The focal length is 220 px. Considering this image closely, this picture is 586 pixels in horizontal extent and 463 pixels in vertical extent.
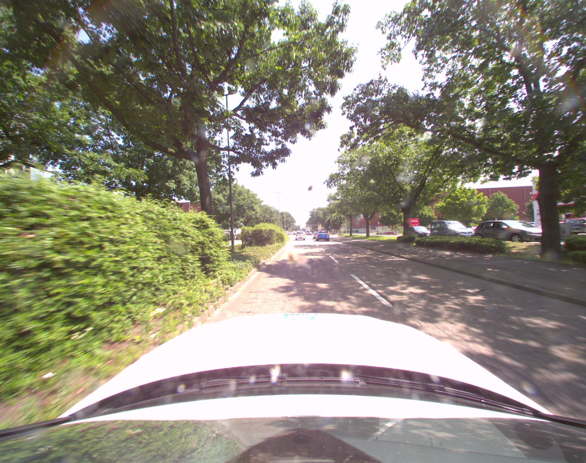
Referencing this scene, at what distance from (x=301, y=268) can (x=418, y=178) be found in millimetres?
13476

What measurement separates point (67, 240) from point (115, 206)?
0.76 metres

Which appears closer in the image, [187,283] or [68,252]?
[68,252]

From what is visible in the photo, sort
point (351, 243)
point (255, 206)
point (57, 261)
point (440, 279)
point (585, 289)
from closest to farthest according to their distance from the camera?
1. point (57, 261)
2. point (585, 289)
3. point (440, 279)
4. point (351, 243)
5. point (255, 206)

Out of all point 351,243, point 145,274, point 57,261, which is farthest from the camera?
point 351,243

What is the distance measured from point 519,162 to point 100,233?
13.1 m

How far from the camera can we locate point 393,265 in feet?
29.8

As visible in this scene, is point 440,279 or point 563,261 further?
point 563,261

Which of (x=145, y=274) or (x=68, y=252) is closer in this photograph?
(x=68, y=252)

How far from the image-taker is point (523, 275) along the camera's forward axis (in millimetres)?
6109

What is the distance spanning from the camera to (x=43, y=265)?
2195 millimetres

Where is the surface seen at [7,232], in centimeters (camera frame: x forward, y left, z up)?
(209, 276, -3)

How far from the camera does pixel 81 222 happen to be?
2535 mm

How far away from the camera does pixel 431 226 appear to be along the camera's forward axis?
2098cm

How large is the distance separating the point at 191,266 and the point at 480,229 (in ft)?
60.7

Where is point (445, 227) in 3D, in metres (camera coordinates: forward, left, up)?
(18.64, -12.57, 0.21)

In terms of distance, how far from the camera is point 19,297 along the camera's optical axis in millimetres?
2010

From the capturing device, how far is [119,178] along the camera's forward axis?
14.8m

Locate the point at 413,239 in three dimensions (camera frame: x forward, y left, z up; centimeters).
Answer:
(1839, -979, -77)

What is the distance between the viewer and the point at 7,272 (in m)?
2.00

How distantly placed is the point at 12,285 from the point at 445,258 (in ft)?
39.5

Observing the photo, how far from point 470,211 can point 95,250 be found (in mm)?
35134

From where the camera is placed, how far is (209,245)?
5.83 meters
